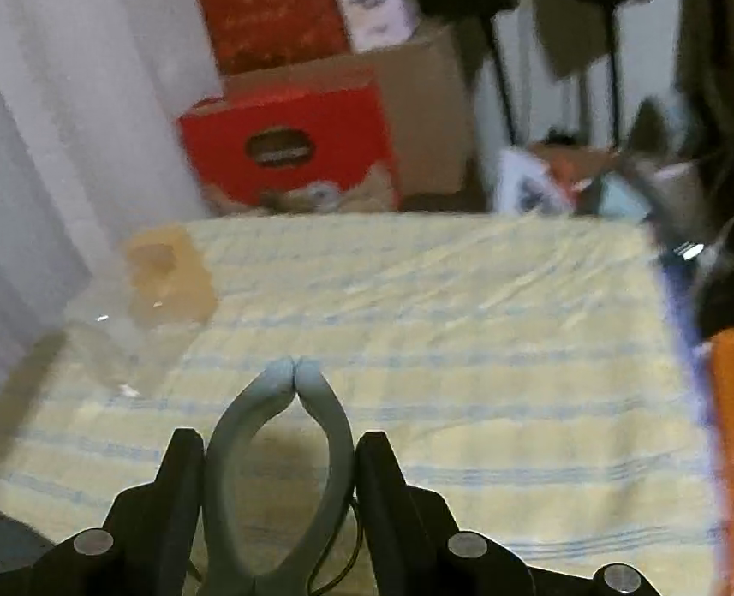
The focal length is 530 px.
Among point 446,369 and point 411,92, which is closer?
point 446,369

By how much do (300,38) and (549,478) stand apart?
0.734 metres

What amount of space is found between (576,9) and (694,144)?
1.281 ft

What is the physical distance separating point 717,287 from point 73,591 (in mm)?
683

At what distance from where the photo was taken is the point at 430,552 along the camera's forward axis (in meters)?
0.079

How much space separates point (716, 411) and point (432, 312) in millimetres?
236

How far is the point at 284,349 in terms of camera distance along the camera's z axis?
40.5 centimetres

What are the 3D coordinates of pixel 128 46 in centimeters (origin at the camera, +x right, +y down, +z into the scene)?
(-30.5, -34.2, 59.6)

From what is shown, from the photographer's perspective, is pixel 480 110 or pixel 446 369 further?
pixel 480 110

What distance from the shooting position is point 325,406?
128 millimetres

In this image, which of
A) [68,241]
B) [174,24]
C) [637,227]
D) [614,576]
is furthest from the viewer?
[174,24]

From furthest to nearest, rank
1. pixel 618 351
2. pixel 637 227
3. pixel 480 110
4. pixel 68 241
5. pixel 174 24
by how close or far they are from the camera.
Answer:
pixel 480 110 → pixel 174 24 → pixel 68 241 → pixel 637 227 → pixel 618 351

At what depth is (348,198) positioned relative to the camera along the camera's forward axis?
0.824m

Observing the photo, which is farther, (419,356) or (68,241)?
(68,241)

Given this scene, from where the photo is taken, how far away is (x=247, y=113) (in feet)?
2.488

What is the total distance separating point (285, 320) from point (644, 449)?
29.2cm

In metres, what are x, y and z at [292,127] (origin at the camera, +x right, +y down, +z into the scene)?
(-0.107, -0.258, 0.763)

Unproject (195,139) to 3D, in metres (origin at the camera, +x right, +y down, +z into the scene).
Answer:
(-0.272, -0.261, 0.800)

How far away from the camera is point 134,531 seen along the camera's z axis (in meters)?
0.074

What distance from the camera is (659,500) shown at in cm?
24.3

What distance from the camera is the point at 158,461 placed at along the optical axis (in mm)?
338

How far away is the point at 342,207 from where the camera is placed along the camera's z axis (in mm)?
836

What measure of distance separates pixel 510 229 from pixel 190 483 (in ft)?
1.381
